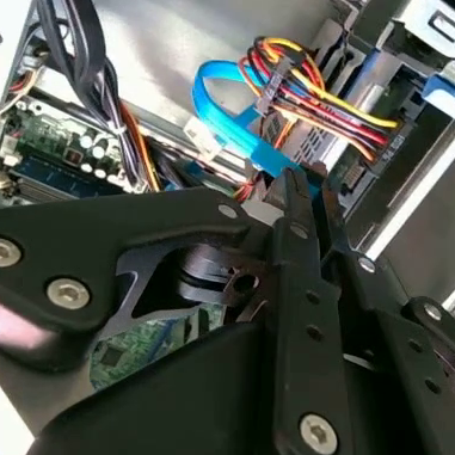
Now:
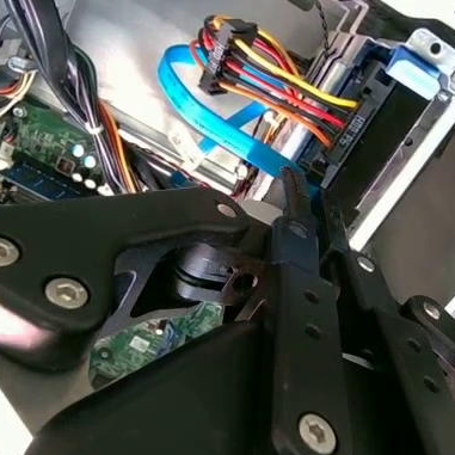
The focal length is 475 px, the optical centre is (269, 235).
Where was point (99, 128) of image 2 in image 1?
[123, 128]
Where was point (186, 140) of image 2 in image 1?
[202, 132]
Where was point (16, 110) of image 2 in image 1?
[19, 104]
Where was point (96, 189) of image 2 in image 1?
[106, 178]
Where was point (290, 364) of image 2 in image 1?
on the gripper
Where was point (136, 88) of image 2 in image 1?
[138, 77]
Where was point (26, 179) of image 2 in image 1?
[38, 173]
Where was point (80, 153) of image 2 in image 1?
[88, 144]
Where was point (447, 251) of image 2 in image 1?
[444, 227]
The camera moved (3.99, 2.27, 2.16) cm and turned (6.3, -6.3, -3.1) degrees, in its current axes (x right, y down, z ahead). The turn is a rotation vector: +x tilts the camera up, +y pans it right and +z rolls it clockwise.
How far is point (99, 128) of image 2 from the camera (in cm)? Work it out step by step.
Same point in image 1: (123, 128)
Lens distortion: small
Corrected for the turn = (123, 128) rotated by (-6.3, 6.3, 3.1) degrees = (185, 178)
Parallax in x = 185 - 99 = 86 px
Pixels from centre = 185 - 269 = -84 px
Depth = (focal length · move right - pixels from centre · move ahead) / parallax = (475 · 3.99 - (-84) · 2.16) / 86 = (1895.25 - (-181.44)) / 86 = 2076.69 / 86 = 24.1 cm
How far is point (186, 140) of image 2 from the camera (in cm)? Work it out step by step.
Same point in image 1: (202, 132)
Lens distortion: small
Corrected for the turn = (202, 132) rotated by (-6.3, 6.3, 3.1) degrees = (260, 184)
Parallax in x = 260 - 186 = 74 px
Pixels from centre = 260 - 269 = -9 px
Depth = (focal length · move right - pixels from centre · move ahead) / parallax = (475 · 3.99 - (-9) · 2.16) / 74 = (1895.25 - (-19.44)) / 74 = 1914.69 / 74 = 25.9 cm
